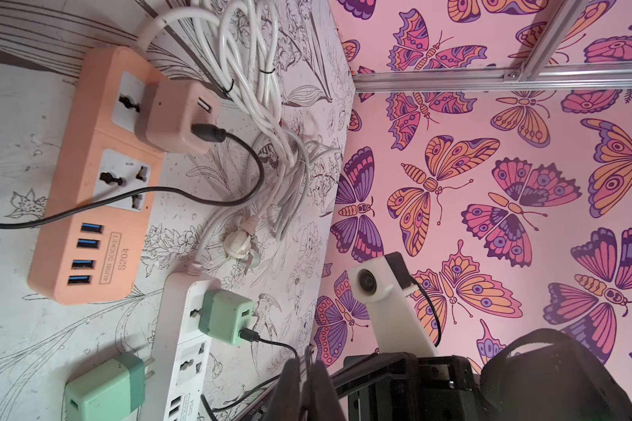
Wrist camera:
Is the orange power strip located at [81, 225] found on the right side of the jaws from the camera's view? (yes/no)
no
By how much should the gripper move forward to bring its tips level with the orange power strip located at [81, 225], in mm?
83 mm
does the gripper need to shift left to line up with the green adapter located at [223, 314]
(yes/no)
yes
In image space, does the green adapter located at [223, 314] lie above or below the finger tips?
above
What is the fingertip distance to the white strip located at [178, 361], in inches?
8.3 in
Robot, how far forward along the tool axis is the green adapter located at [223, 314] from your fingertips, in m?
0.129 m
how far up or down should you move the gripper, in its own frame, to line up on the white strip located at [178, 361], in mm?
down 133 mm
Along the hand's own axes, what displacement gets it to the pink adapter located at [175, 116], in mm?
left 84 mm / up 72 mm / forward 115 mm
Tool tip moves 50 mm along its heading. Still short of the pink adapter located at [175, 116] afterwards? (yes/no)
yes
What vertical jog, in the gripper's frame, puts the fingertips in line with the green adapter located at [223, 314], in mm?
down 99 mm
